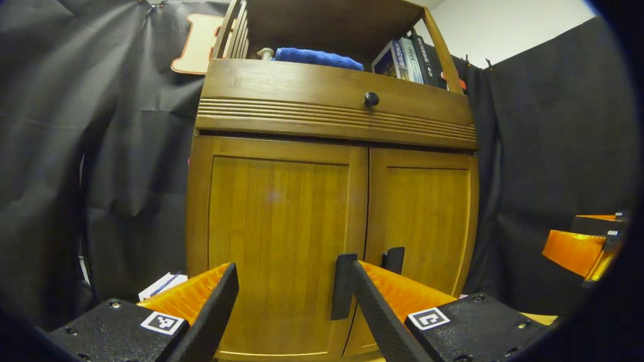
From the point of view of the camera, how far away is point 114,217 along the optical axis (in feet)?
1.534

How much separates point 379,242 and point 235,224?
0.732ft

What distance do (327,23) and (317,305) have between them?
0.857 m

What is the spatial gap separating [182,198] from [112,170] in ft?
0.794

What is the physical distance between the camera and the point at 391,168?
0.372 meters

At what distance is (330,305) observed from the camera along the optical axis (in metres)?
0.335

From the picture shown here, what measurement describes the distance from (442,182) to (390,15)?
24.04 inches

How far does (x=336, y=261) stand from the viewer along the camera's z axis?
0.328 m

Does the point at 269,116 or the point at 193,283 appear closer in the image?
the point at 193,283

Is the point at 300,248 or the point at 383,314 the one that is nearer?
the point at 383,314

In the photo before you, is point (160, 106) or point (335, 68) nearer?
point (335, 68)

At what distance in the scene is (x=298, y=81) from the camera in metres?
0.342

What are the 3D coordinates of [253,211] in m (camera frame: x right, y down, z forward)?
(-0.093, 0.049, 0.313)

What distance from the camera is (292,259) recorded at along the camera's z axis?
32.4 centimetres

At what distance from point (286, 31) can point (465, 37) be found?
1396 millimetres

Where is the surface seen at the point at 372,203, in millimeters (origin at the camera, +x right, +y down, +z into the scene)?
(79, 40, 359)

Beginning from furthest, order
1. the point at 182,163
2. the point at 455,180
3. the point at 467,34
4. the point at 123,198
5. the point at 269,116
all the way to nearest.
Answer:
the point at 467,34 > the point at 182,163 > the point at 123,198 > the point at 455,180 > the point at 269,116

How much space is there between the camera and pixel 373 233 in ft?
1.173

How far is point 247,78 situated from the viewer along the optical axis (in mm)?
321

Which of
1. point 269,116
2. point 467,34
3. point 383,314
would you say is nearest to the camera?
point 383,314

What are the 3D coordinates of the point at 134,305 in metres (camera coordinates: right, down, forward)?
(-0.076, 0.066, 0.062)

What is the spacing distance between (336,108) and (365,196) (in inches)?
6.30

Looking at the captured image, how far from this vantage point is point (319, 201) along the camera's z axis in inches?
13.30
